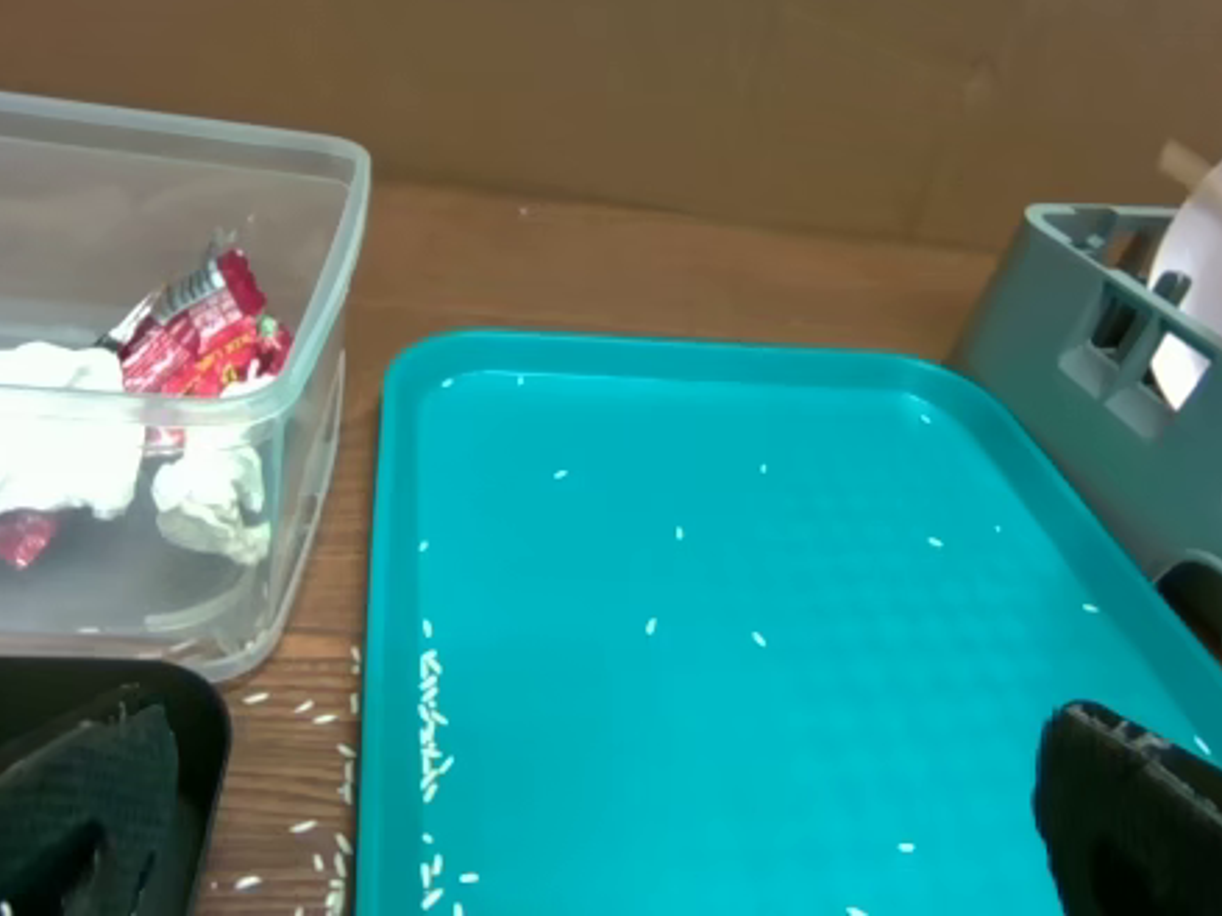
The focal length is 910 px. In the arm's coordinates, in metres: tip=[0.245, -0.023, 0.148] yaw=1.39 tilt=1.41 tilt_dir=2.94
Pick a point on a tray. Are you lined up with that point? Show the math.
Tray: pixel (758, 753)
Where the gripper would land if lowered straight down: below the picture
Error right in the picture ~ 0.075 m
Error up in the picture ~ 0.111 m
Picture right, in the arm's axes = (cos(yaw), sin(yaw)) = (cos(1.39), sin(1.39)) = (0.180, 0.984)
Picture up, in the arm's axes = (-sin(yaw), cos(yaw)) = (-0.984, 0.180)
Move = error right * picture right + error up * picture up = 0.075 * (0.180, 0.984) + 0.111 * (-0.984, 0.180) = (-0.096, 0.094) m
New position = tip + move = (0.245, -0.023) + (-0.096, 0.094) = (0.149, 0.071) m
Distance to move = sqrt((-0.096)**2 + 0.094**2) = 0.134 m
Lined up (within 0.02 m)? 0.134 >= 0.02, so no
